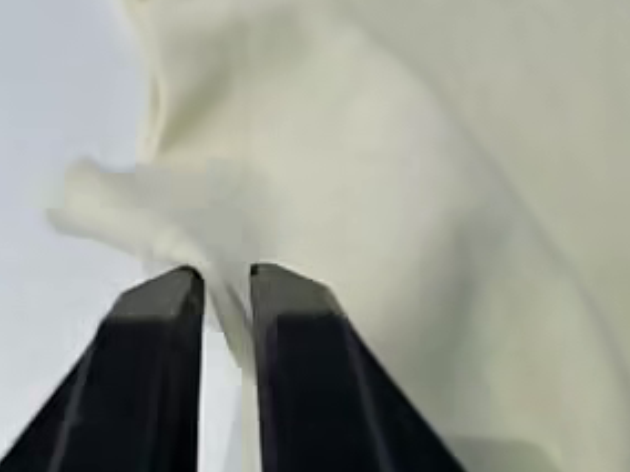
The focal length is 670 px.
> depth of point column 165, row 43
15.6 centimetres
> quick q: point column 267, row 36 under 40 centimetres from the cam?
yep
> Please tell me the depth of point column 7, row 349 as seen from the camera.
13.0 centimetres
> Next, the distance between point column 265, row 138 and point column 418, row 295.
4.9 centimetres
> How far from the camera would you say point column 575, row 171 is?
17.0 centimetres
